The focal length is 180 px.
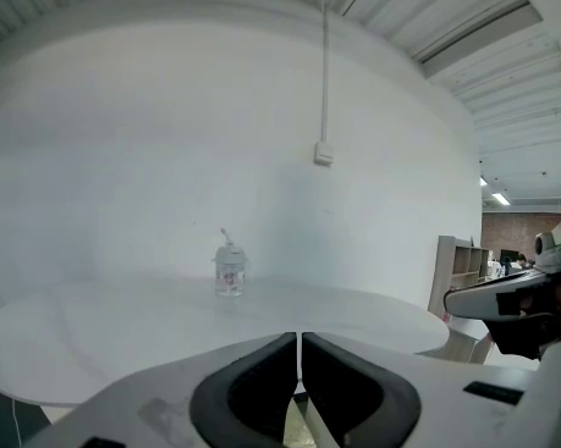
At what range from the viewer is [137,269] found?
616 millimetres

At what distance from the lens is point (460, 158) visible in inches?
47.82

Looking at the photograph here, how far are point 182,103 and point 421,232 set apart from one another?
1462 millimetres

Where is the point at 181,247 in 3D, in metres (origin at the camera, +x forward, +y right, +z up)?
(0.668, -0.379, -0.083)

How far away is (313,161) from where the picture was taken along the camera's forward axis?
82.5cm

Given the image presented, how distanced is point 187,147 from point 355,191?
2.536ft

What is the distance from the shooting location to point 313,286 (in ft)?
2.481

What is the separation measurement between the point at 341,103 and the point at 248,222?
0.802 m

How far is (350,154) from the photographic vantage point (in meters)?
0.877

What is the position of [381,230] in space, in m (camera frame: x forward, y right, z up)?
(0.908, 0.540, -0.025)

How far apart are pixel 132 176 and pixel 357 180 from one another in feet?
3.267

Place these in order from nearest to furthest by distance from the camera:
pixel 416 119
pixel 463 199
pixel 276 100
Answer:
pixel 276 100
pixel 416 119
pixel 463 199

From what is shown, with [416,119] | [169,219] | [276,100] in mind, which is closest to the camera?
[169,219]

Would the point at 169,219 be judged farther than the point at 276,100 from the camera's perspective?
No

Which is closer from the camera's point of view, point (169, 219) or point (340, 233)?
point (169, 219)

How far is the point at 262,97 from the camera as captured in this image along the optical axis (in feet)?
2.560

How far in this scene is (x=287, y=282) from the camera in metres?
0.761

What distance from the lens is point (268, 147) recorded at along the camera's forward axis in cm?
77.5

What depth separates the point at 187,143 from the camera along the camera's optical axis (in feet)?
2.274

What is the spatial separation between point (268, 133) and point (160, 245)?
0.633 meters

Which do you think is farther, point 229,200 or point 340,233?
point 340,233

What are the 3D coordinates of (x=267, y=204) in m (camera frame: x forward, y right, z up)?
(0.761, -0.055, 0.080)

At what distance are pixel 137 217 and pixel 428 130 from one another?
72.34 inches
